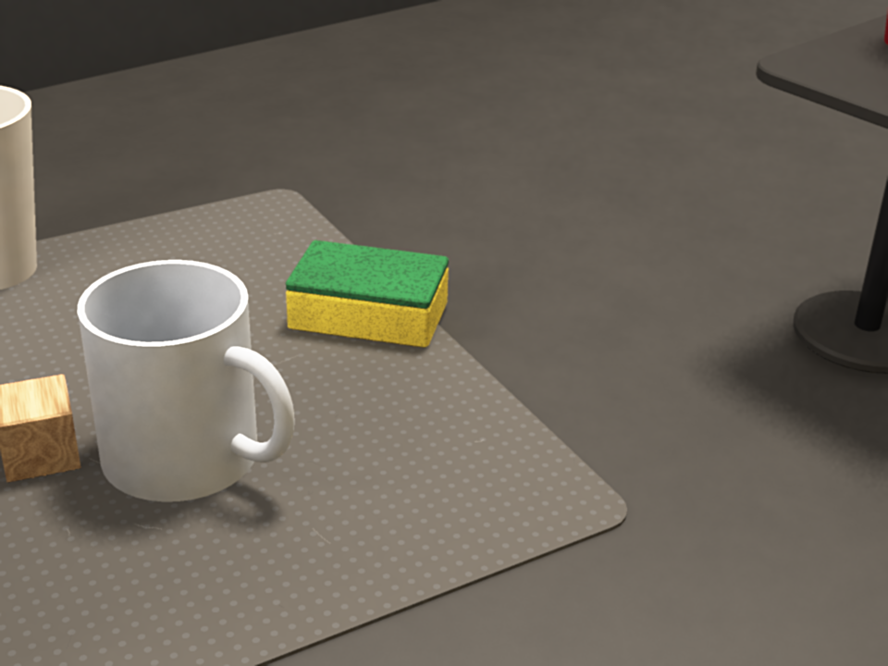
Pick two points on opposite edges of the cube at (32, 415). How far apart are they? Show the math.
True size ≈ 5.1 cm
Opposite edges: (27, 380), (43, 475)
Apparent size = √((43 − 27)² + (475 − 380)²) = 96 px
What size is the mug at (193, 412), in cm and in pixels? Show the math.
True size ≈ 12.5 cm
Opposite edges: (170, 261), (206, 496)
Apparent size = √((206 − 170)² + (496 − 261)²) = 238 px
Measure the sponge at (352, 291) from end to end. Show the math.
True size ≈ 10.2 cm
Opposite edges: (286, 283), (446, 303)
Apparent size = √((446 − 286)² + (303 − 283)²) = 161 px
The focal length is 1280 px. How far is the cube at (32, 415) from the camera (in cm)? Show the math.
Depth = focal length × true size ÷ apparent size = 1280 × 5.1 ÷ 96 = 68.0 cm
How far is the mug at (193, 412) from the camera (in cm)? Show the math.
Depth = focal length × true size ÷ apparent size = 1280 × 12.5 ÷ 238 = 67.2 cm
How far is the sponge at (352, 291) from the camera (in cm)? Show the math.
Depth = focal length × true size ÷ apparent size = 1280 × 10.2 ÷ 161 = 81.1 cm
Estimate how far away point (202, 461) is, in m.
0.650
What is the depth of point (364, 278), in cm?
78.8
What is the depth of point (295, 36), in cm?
126.2
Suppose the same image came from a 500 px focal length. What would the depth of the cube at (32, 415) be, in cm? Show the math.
Depth = focal length × true size ÷ apparent size = 500 × 5.1 ÷ 96 = 26.6 cm
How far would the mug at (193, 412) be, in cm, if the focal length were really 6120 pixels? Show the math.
Depth = focal length × true size ÷ apparent size = 6120 × 12.5 ÷ 238 = 321.4 cm
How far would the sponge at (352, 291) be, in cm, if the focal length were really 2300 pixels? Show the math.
Depth = focal length × true size ÷ apparent size = 2300 × 10.2 ÷ 161 = 145.7 cm
